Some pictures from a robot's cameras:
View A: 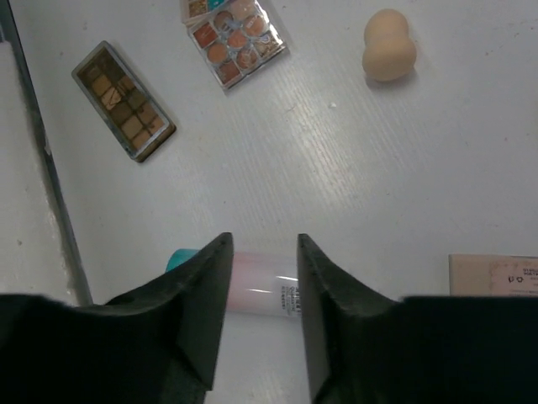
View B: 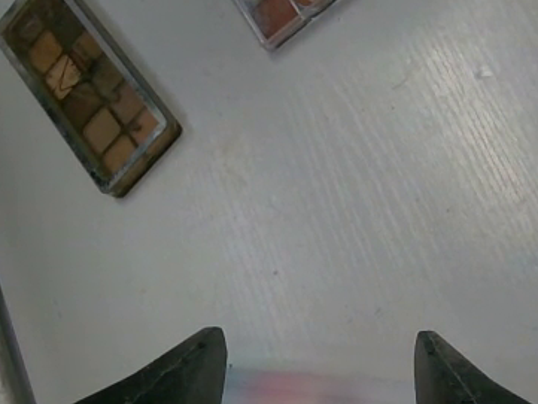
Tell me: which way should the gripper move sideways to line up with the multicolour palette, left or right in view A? Left
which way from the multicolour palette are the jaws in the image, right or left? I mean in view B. Right
